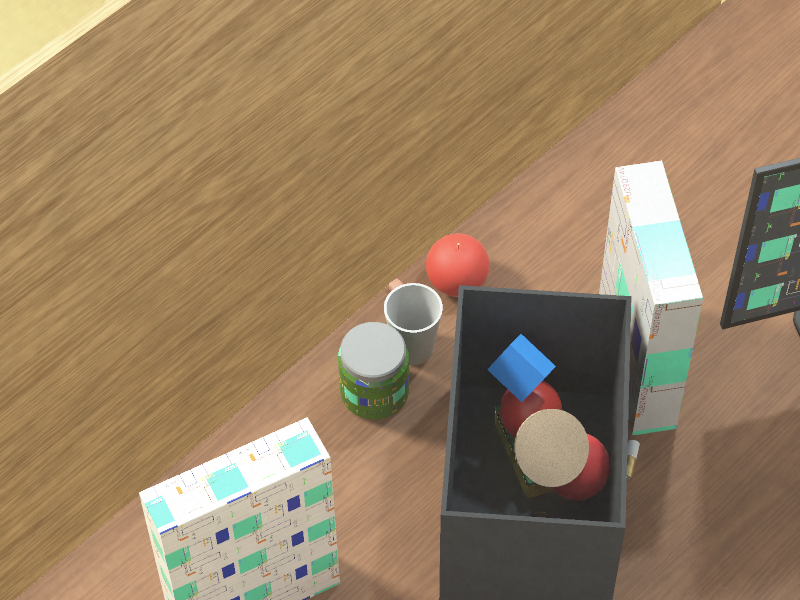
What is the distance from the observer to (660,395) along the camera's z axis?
2481mm

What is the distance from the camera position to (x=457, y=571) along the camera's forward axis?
2364mm

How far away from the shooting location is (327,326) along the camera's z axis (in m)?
3.36

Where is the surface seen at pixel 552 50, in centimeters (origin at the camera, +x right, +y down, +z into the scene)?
(24.6, -40.3, 335.0)

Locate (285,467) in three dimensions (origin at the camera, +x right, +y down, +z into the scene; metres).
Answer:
(-0.120, 0.176, 2.183)

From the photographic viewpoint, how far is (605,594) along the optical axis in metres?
2.38

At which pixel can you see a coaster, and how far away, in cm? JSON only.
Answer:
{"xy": [551, 447], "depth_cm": 238.9}

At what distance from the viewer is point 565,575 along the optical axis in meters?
2.35

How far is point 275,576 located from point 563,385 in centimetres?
45.9

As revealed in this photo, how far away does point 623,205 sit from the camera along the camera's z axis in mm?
2398

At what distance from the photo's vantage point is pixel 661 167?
2.41 metres

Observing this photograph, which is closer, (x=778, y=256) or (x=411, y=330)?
(x=778, y=256)

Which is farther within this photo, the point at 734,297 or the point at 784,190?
the point at 734,297

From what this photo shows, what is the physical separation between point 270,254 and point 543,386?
718mm

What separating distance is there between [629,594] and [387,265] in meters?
1.07

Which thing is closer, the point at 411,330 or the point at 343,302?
the point at 411,330

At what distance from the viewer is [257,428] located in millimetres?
2565

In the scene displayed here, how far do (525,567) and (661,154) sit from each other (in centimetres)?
70.3
